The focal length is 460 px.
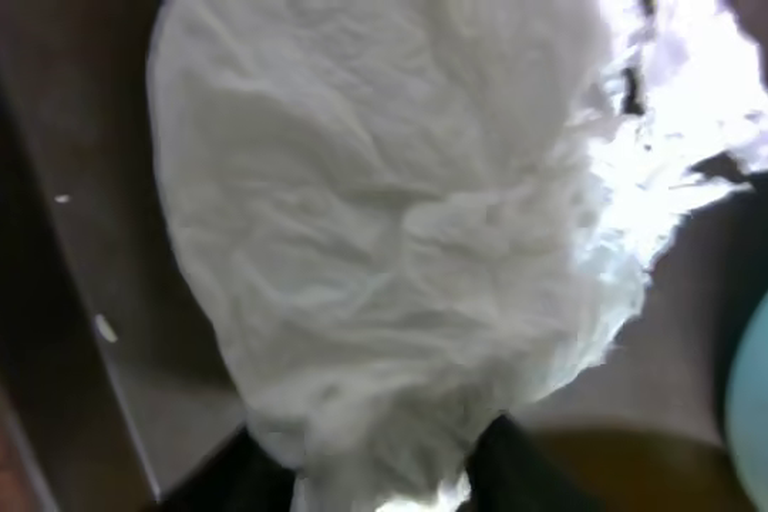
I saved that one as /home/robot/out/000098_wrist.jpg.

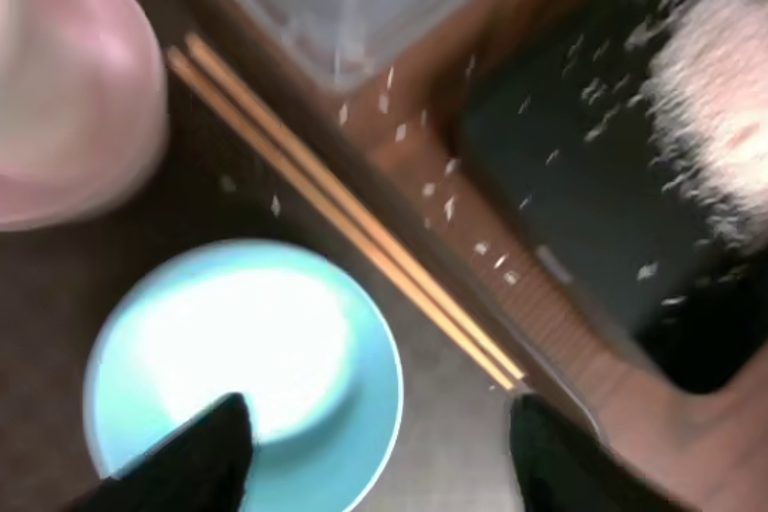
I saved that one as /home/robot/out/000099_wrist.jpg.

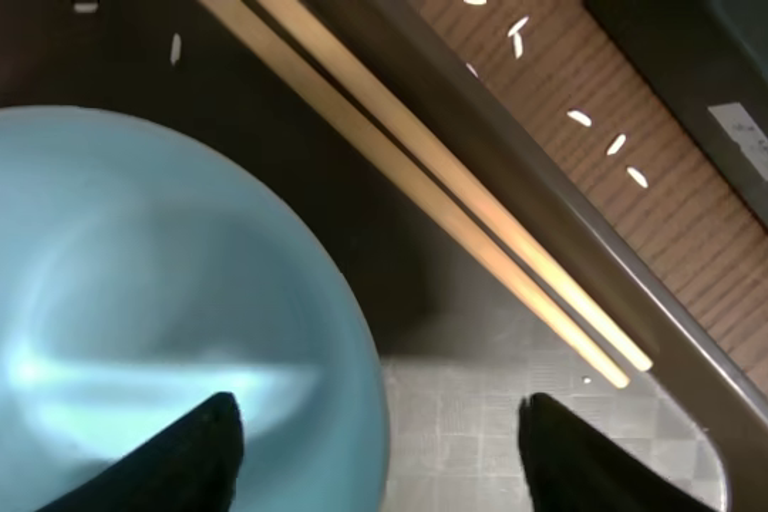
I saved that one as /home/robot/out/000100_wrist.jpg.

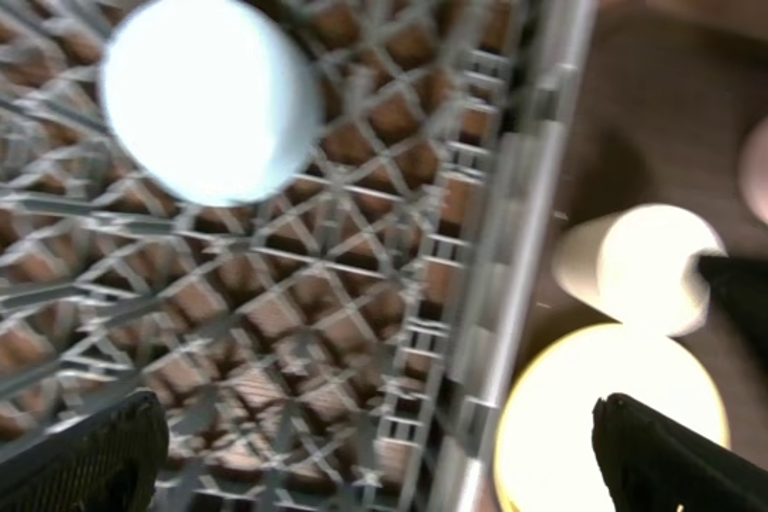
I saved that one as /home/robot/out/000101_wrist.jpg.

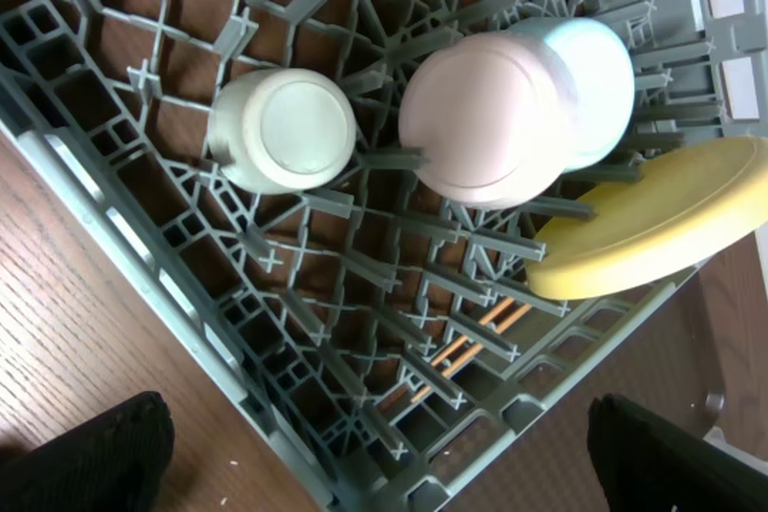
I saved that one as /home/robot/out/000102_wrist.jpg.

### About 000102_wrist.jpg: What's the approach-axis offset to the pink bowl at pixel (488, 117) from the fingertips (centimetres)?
21.7 centimetres

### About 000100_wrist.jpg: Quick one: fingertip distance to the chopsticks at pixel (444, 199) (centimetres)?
5.9 centimetres

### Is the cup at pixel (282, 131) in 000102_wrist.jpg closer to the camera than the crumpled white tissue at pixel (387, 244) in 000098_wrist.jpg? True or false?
false

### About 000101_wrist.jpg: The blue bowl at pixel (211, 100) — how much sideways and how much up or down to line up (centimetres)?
left by 8.3 centimetres; up by 4.1 centimetres

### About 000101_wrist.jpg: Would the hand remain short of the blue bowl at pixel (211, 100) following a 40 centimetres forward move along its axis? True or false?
false

